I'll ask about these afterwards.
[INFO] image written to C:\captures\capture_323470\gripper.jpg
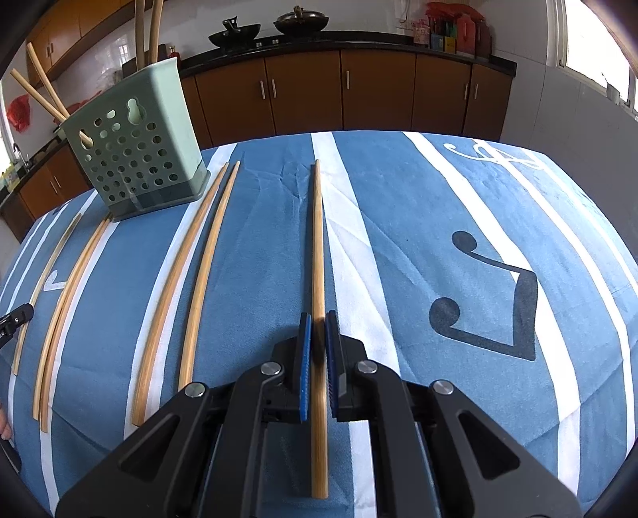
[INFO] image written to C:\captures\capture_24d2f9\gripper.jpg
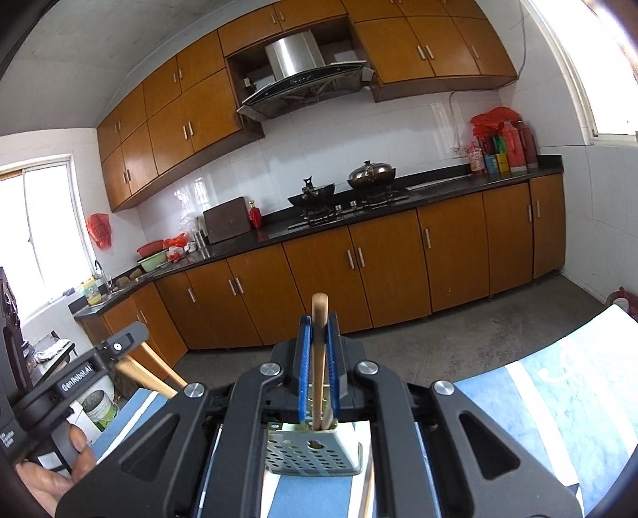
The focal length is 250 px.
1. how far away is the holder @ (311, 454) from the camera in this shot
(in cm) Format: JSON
{"answer_cm": 21.2}
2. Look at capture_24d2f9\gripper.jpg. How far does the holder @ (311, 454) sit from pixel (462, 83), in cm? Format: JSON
{"answer_cm": 202.4}
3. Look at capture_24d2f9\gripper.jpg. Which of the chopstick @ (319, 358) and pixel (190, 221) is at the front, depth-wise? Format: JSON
{"answer": "chopstick @ (319, 358)"}
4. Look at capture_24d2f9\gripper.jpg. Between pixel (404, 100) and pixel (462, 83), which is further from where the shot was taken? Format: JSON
{"answer": "pixel (404, 100)"}
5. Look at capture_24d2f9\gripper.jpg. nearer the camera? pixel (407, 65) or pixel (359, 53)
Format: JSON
{"answer": "pixel (407, 65)"}
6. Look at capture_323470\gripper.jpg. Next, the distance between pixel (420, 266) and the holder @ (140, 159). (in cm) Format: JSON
{"answer_cm": 25.5}
